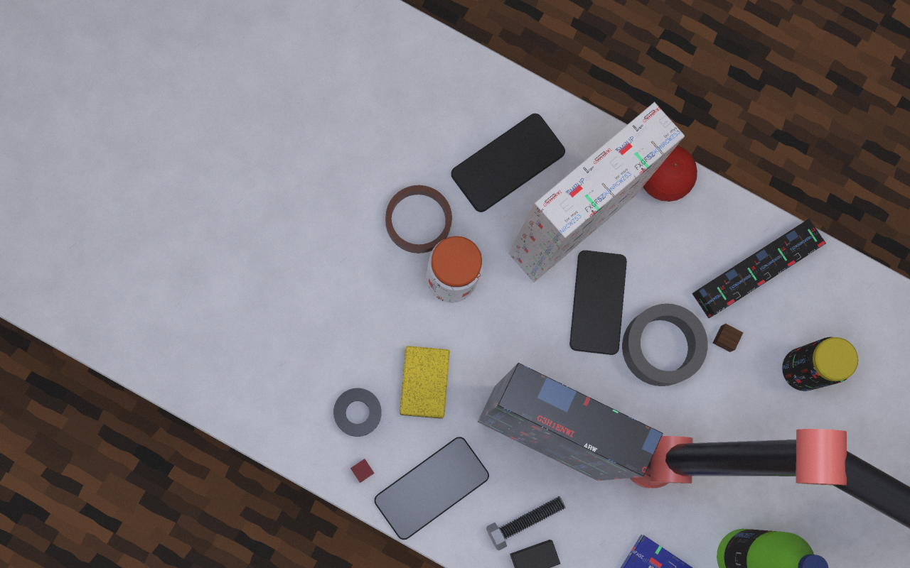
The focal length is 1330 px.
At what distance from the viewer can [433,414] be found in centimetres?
178.2

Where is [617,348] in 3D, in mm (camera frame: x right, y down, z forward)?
(225, 90, 1833)

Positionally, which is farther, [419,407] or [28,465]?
[28,465]

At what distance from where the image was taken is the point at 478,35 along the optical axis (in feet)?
8.407

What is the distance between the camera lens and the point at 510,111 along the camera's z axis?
1.888m

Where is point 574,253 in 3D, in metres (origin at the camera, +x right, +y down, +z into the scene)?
(0.168, -0.042, 1.860)

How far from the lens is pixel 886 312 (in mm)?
1870

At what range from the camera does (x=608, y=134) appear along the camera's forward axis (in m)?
1.890

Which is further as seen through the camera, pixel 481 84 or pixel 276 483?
pixel 276 483

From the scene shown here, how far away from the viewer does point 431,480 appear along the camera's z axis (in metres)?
1.790

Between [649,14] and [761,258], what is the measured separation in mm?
902

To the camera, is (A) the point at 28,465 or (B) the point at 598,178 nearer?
(B) the point at 598,178

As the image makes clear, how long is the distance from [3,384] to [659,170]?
1.294 metres

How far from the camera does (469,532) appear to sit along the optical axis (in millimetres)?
1789

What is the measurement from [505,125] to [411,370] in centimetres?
37.9

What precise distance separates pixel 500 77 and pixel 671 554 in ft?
2.320

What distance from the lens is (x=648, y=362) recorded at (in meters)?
1.792
